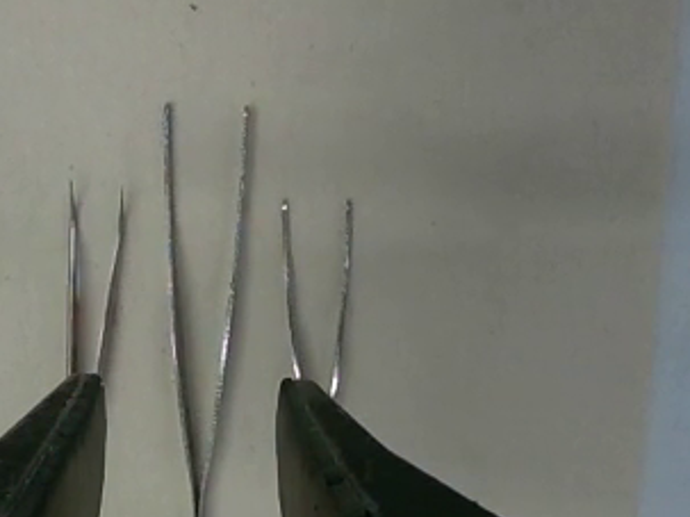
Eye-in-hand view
- Depth order question: does the point at (297, 502) come after the point at (659, 58) going away from the camera? (yes/no)
- no
- What's the distance to the point at (376, 322) from the camera position? Use a full sentence.
- The point at (376, 322) appears at a camera distance of 9.6 inches.
- I'd like the distance from the camera to the point at (388, 292). Tell me briefly.
- The depth at the point at (388, 292) is 9.5 inches.
- How far away does the point at (181, 30) sit from the point where this was shot? Tell me briefly.
- The depth at the point at (181, 30) is 8.7 inches.
- Give the depth of the point at (593, 158) relative to the camera. Use a full sentence.
- Relative to the camera, the point at (593, 158) sits at a depth of 9.2 inches.
- At what distance from the camera does the point at (71, 233) appear? Use a full sentence.
- From where the picture was taken, the point at (71, 233) is about 9.2 inches away.
- I want to know how far the point at (659, 58) is from the point at (181, 30). Use a full sentence.
- distance from the point at (659, 58) to the point at (181, 30) is roughly 4.5 inches
